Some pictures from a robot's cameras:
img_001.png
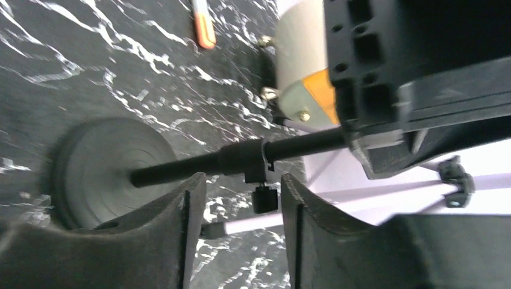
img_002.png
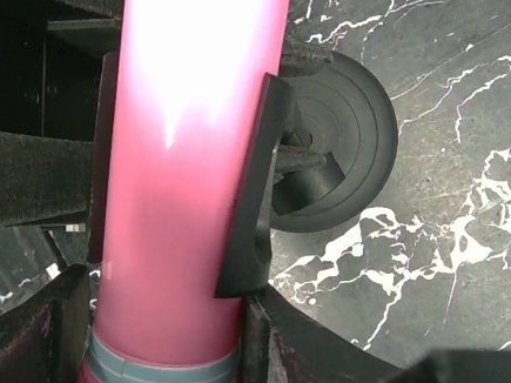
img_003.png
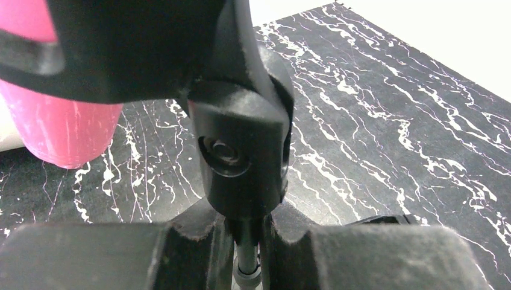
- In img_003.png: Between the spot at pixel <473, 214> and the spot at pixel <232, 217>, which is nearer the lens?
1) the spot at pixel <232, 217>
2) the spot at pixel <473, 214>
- 1) the spot at pixel <232, 217>
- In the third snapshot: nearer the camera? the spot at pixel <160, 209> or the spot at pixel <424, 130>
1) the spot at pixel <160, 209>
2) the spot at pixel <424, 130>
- 1) the spot at pixel <160, 209>
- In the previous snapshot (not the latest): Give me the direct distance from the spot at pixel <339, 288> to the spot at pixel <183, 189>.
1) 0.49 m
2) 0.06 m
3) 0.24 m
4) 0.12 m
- 3) 0.24 m
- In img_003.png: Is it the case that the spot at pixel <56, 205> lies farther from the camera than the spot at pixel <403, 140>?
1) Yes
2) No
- 2) No
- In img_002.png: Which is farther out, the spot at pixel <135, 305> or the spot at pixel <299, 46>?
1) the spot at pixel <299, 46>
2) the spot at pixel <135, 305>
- 1) the spot at pixel <299, 46>
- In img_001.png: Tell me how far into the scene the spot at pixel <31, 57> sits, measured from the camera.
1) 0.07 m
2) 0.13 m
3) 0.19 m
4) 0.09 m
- 3) 0.19 m
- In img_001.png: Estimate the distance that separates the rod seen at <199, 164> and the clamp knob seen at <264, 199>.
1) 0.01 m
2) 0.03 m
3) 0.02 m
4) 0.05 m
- 4) 0.05 m
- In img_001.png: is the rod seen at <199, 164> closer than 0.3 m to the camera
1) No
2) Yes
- 2) Yes
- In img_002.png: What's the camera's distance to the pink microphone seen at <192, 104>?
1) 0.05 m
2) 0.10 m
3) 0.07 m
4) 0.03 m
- 2) 0.10 m
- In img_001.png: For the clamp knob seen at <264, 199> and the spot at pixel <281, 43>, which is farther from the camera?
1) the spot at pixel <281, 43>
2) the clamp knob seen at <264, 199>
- 1) the spot at pixel <281, 43>
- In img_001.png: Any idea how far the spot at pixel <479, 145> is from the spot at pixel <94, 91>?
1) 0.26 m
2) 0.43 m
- 1) 0.26 m
